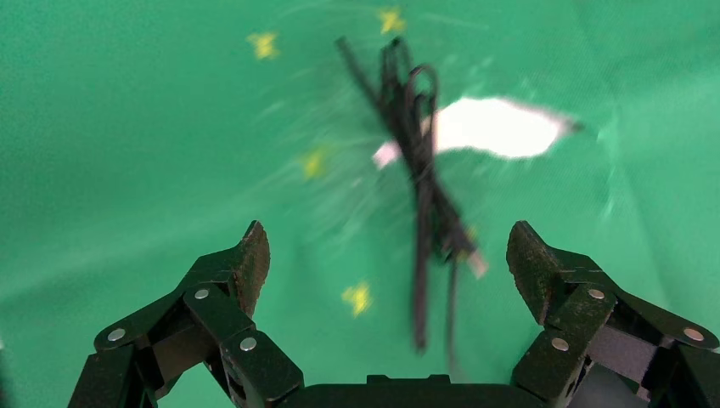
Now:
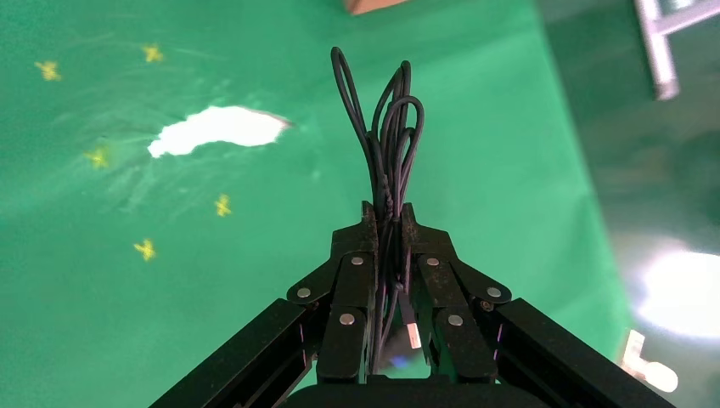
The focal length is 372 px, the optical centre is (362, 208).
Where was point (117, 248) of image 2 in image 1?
[321, 292]
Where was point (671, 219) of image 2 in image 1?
out of view
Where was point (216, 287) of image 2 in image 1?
[445, 364]
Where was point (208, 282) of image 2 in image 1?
[435, 355]
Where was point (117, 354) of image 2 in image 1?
out of view
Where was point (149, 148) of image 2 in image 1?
[374, 154]
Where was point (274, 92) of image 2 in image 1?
[555, 77]
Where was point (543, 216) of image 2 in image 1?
out of view
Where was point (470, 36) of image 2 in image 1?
out of view
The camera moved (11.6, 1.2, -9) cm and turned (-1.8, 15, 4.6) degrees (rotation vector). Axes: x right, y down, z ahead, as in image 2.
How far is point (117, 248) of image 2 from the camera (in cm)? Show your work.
Same point in image 1: (321, 292)
Lens distortion: small
Corrected for the turn = (321, 292) rotated by (1.8, -15, -4.6) degrees = (225, 292)
Parallax in x = 225 - 117 = 108 px
Pixels from centre = 225 - 362 = -137 px
Depth = (focal length · move right - pixels from centre · move ahead) / parallax = (372 · 11.6 - (-137) · (-9)) / 108 = (4315.2 - 1233) / 108 = 3082.2 / 108 = 28.5 cm
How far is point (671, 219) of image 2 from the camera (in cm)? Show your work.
Same point in image 1: out of view, so can't triangulate
Depth ≈ 44.0 cm
